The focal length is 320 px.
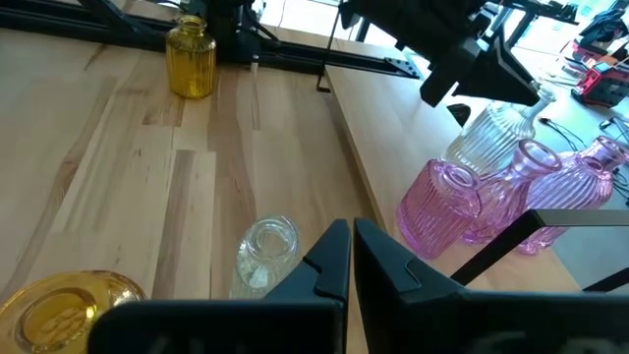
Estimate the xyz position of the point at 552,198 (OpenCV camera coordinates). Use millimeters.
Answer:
(202, 18, 275)

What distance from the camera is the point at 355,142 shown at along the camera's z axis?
39.6cm

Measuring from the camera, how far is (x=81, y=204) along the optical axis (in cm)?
29.2

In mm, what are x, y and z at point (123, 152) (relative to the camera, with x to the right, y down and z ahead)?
(-215, -26, 346)

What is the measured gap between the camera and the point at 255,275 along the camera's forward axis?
8.64 inches

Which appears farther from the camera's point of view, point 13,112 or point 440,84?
point 13,112

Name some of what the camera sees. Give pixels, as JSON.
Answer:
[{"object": "clear vase", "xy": [265, 250]}]

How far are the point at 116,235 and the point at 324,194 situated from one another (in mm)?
215

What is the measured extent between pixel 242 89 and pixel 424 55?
11.01 inches

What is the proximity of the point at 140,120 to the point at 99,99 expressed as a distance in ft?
0.198

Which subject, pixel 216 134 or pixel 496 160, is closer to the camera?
pixel 496 160

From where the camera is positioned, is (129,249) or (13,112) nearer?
(129,249)

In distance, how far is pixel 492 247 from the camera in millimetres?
186

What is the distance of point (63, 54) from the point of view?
433 mm

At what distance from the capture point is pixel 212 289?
271 mm

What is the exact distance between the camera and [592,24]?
3.465 metres

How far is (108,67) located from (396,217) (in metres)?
0.436

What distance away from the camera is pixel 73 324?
0.482ft
